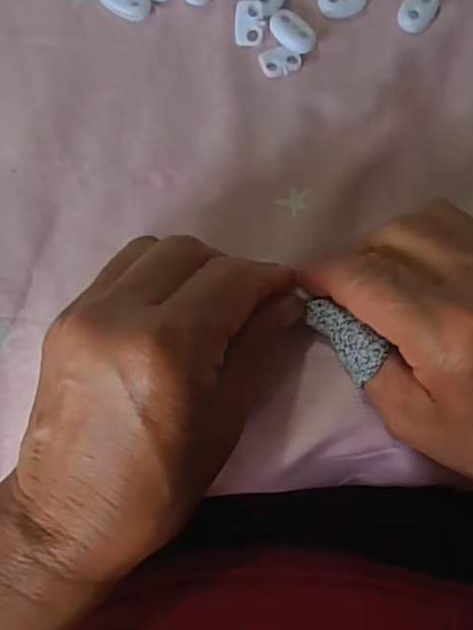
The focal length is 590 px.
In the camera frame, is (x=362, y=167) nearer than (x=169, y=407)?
No

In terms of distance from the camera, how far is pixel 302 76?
0.883 feet

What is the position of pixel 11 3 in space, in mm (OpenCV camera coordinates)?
(-95, -132, 264)

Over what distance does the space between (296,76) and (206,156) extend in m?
0.056

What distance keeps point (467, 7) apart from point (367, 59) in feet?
0.184

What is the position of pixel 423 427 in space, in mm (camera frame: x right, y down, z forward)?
(68, 41, 209)

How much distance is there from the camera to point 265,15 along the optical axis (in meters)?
0.265

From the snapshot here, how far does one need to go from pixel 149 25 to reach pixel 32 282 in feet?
0.404

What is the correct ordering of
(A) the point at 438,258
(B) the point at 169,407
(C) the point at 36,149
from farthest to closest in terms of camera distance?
(C) the point at 36,149 > (A) the point at 438,258 > (B) the point at 169,407

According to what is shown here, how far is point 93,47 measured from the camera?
0.266 meters

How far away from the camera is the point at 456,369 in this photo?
18.2 cm

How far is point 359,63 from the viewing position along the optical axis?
0.885 feet

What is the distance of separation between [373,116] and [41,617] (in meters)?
0.237

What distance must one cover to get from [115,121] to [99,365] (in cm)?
12.9

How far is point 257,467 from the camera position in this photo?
253 mm

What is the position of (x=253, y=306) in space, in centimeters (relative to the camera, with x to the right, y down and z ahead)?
(0.6, -0.3, 20.7)

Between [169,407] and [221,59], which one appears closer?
[169,407]

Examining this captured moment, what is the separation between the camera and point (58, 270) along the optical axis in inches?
10.04

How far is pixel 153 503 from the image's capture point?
19.0cm

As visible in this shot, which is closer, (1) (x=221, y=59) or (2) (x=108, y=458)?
(2) (x=108, y=458)

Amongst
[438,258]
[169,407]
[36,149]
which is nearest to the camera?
[169,407]

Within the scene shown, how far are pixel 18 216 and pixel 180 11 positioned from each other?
11.5 centimetres

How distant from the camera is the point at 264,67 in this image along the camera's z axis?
0.268 metres
